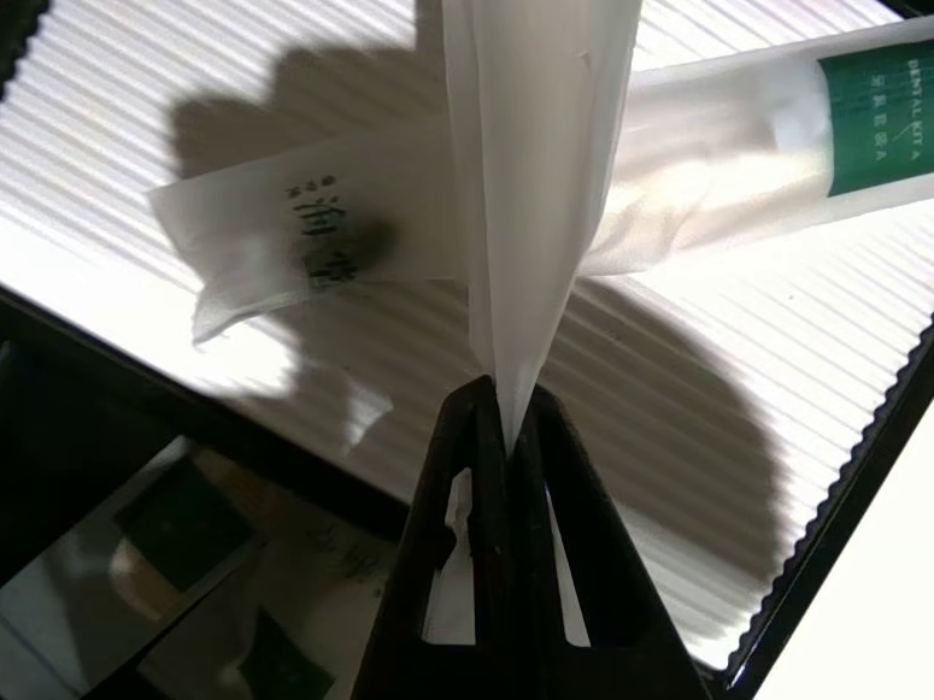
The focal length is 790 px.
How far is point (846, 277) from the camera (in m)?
0.18
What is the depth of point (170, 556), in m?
0.22
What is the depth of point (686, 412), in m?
0.18
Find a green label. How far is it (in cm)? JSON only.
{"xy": [898, 82], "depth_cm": 17.1}
